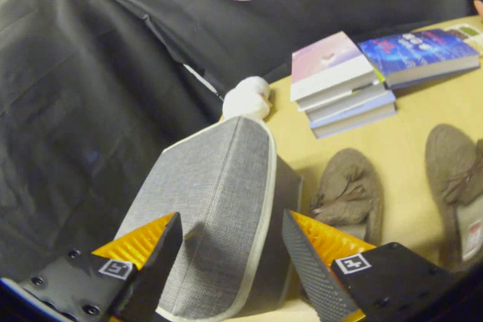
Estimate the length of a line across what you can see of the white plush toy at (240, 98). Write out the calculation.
Physical span ~ 11.4 cm
Opposite edges: (224, 98), (267, 98)
Span in pixels = 267 - 224 = 43 px
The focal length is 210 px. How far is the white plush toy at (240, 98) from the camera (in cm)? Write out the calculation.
Depth = focal length * physical span / span in pixels = 210 * 11.4 / 43 = 55.7 cm
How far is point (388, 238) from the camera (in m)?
0.168
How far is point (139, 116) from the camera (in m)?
0.664
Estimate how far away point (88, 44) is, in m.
0.556
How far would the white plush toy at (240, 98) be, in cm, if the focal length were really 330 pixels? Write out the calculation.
Depth = focal length * physical span / span in pixels = 330 * 11.4 / 43 = 87.5 cm
